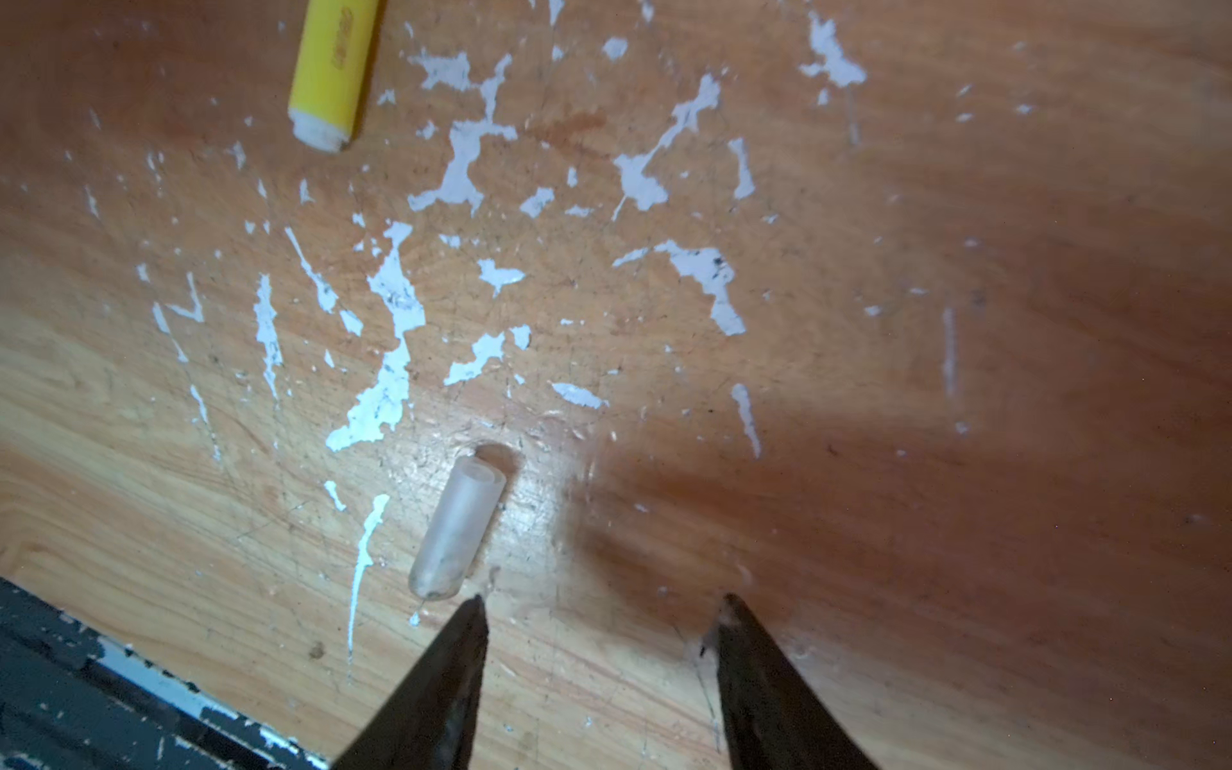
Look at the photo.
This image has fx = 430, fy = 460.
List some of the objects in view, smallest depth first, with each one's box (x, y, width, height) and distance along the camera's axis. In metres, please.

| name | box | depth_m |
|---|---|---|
| translucent plastic tube | [409, 456, 97, 145] | 0.119 |
| yellow glue stick | [288, 0, 91, 152] | 0.122 |

